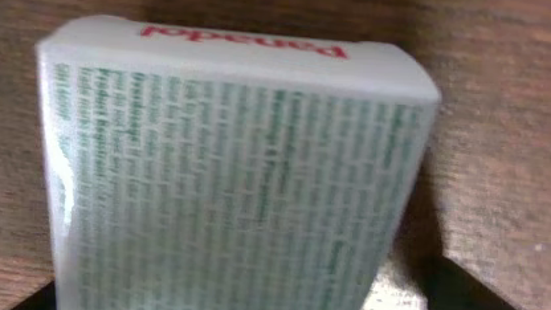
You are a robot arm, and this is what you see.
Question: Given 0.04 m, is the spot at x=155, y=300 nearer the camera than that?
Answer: no

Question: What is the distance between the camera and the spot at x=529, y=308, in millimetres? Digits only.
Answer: 108

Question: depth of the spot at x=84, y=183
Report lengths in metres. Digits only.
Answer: 0.054

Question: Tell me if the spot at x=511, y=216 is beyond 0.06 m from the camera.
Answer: yes

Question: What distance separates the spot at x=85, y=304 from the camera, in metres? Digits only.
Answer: 0.063

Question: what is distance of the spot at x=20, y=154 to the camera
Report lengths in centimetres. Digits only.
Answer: 8.4

